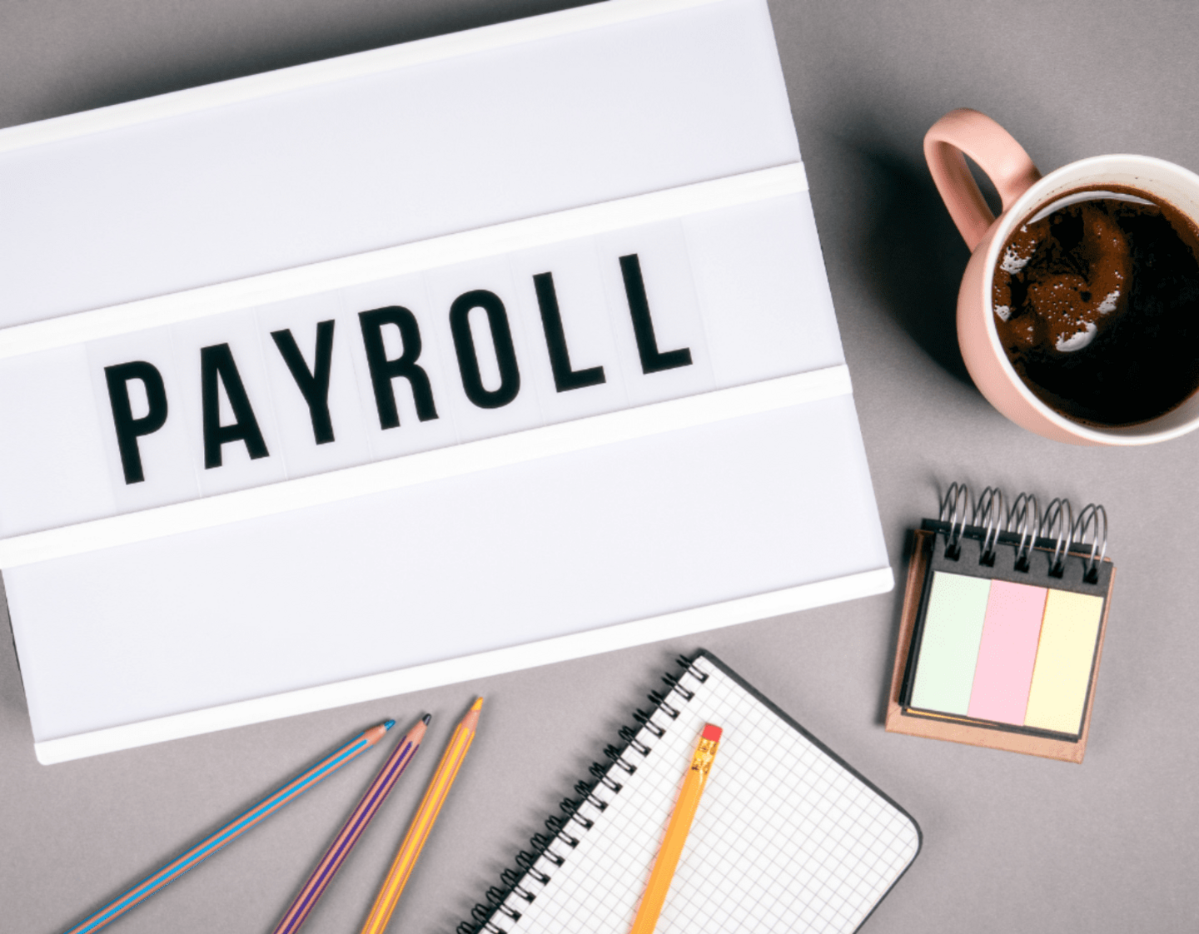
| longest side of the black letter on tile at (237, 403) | 3.8 cm |
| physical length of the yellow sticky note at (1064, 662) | 5.0 cm |
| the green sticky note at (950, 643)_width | 2.1 cm |
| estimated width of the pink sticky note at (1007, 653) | 2.1 cm |
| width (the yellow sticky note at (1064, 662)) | 1.9 cm |
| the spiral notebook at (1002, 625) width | 7.3 cm |
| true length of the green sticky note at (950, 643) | 5.0 cm |
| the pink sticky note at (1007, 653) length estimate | 5.0 cm |
